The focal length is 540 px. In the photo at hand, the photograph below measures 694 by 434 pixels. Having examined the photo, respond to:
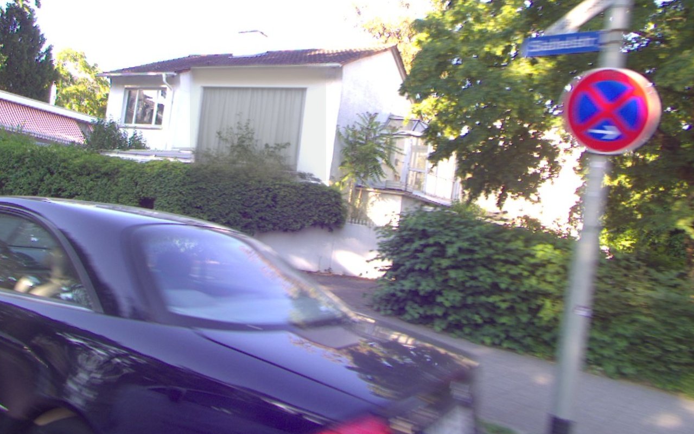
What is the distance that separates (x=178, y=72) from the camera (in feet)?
61.8

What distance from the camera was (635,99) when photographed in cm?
396

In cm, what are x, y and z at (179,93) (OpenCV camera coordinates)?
(-623, -445, 1928)

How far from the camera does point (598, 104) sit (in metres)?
3.99

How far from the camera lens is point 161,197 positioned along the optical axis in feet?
42.4

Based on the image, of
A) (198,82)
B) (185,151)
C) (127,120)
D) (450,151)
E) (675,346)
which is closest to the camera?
(675,346)

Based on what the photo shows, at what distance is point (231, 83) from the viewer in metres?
19.4

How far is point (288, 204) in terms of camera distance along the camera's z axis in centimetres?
1425

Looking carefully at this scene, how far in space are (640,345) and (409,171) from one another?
41.7 feet

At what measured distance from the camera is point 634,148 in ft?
12.9

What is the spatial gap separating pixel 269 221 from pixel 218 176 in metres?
1.85

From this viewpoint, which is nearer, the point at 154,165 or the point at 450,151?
the point at 450,151

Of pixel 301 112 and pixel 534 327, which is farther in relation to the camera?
pixel 301 112

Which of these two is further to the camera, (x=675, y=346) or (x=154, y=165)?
(x=154, y=165)

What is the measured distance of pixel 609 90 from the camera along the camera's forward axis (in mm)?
3977

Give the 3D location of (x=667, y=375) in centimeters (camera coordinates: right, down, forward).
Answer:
(415, 199, 760)

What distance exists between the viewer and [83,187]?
48.0 ft

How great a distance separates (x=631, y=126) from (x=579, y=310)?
494 centimetres

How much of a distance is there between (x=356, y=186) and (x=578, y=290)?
11239 mm

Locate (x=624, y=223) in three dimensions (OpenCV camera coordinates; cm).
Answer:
(511, 11, 1066)

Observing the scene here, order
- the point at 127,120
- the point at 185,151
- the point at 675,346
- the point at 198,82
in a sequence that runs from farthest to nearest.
the point at 127,120 → the point at 198,82 → the point at 185,151 → the point at 675,346

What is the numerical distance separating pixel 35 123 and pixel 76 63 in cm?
3035

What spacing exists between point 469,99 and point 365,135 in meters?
10.6
